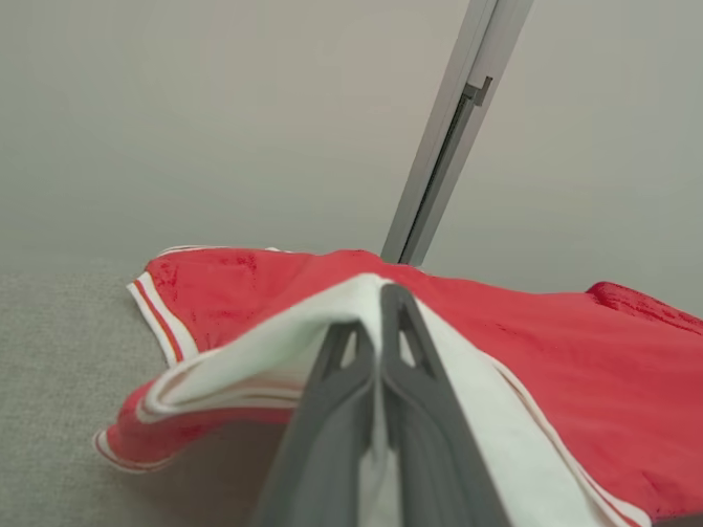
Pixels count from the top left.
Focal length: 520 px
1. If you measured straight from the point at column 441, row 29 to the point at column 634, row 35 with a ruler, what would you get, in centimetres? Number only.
23.8
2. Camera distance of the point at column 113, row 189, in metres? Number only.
0.586
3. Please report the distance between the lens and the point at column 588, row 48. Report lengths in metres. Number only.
0.582
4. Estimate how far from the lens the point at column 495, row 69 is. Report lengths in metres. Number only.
0.583
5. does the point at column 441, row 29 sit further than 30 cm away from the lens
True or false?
True
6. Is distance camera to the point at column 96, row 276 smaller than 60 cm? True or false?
True
